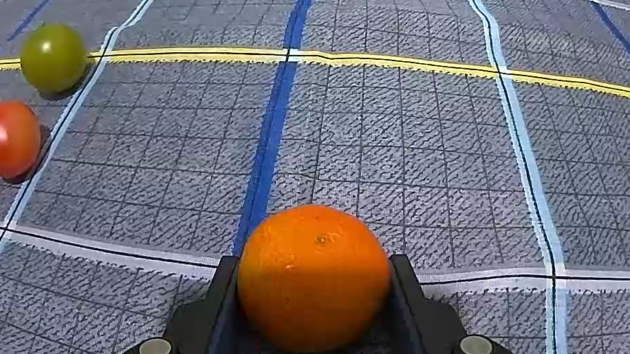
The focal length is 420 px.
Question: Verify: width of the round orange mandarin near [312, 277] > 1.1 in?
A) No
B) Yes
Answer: B

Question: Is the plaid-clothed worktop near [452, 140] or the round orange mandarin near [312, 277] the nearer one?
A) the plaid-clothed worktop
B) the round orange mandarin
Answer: B

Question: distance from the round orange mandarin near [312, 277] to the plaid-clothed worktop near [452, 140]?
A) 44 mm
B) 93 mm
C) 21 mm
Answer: B

